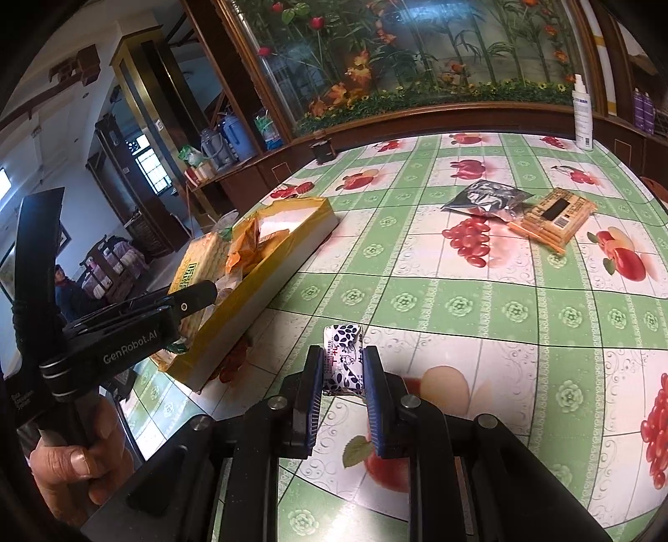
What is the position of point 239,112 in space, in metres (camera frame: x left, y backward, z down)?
(0.652, -1.284, -1.128)

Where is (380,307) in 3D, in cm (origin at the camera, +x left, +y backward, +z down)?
(-3.6, -22.7, 1.8)

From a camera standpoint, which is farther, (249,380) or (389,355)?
(249,380)

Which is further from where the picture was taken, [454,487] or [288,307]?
[288,307]

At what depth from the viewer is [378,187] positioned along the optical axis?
1.337 ft

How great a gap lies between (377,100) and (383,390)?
55.95 inches

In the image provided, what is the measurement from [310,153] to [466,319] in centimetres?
148.5

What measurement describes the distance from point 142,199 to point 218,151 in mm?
2268

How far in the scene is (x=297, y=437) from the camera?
6.7 centimetres

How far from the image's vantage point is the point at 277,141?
139.4cm

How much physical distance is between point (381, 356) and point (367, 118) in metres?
1.31

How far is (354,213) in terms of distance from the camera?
1.210ft

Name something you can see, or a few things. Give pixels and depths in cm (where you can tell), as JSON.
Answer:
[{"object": "orange biscuit-stick pack", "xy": [551, 219], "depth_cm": 19.2}, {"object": "small dark jar", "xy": [323, 150], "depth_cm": 62.5}, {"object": "silver foil bag", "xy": [486, 195], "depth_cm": 24.8}, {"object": "green fruit-print tablecloth", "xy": [459, 304], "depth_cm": 19.7}, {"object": "box", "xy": [287, 254], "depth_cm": 29.1}, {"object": "white spray bottle", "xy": [582, 112]}]

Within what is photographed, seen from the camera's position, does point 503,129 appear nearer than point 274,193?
No

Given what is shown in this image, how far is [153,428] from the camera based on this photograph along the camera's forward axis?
206 millimetres

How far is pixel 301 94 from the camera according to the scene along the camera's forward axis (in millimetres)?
1186

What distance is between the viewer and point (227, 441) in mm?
63

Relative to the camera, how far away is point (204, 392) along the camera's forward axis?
0.736 ft
